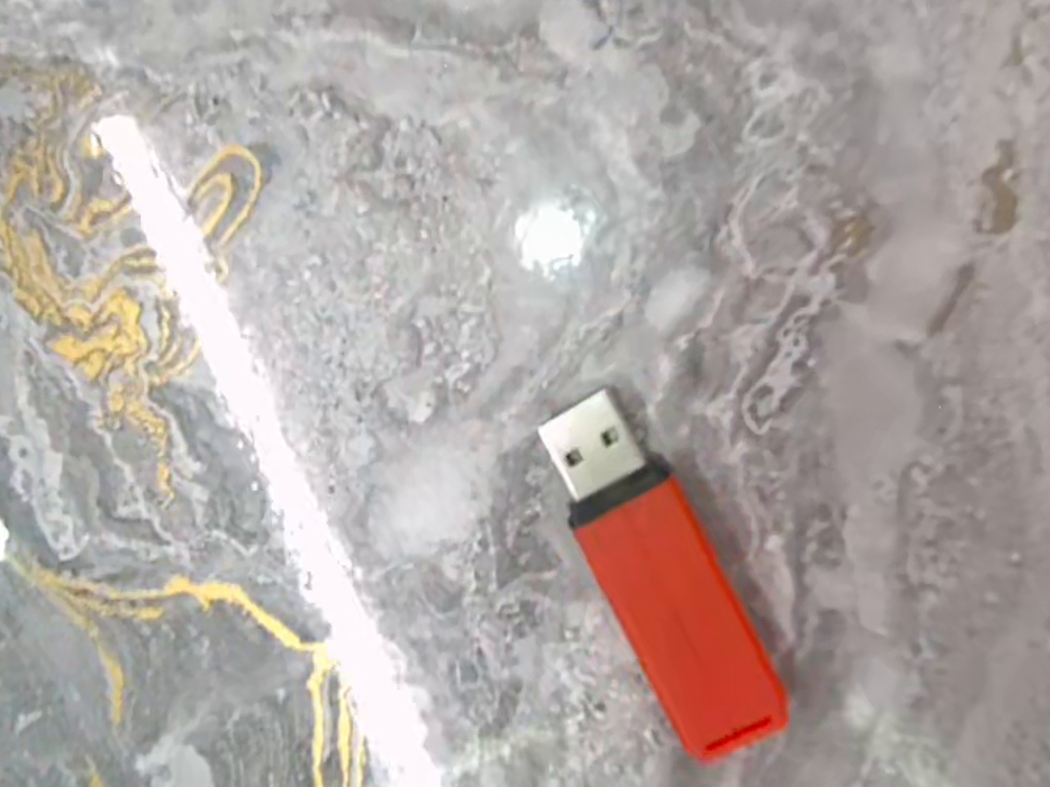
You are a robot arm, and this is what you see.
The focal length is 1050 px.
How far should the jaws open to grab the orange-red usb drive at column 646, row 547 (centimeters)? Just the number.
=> 1.6
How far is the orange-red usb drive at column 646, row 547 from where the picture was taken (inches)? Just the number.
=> 6.0
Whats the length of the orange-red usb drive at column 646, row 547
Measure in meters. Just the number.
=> 0.052
